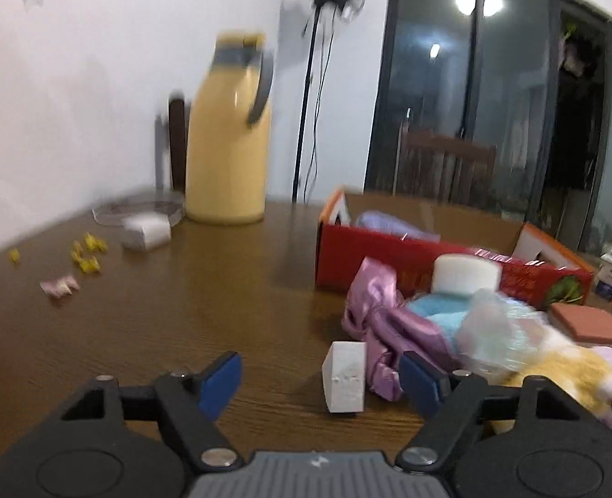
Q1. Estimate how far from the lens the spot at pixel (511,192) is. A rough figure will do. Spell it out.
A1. Two hundred one centimetres.

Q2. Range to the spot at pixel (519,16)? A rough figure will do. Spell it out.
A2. One hundred fifty-six centimetres.

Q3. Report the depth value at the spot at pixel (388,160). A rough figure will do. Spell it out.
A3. Two hundred six centimetres.

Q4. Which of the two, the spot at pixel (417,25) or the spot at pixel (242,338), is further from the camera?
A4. The spot at pixel (417,25).

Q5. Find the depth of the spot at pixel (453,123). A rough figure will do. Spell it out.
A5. One hundred ninety-three centimetres.

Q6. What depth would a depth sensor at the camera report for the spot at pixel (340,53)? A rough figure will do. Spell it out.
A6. One hundred seventy-six centimetres.

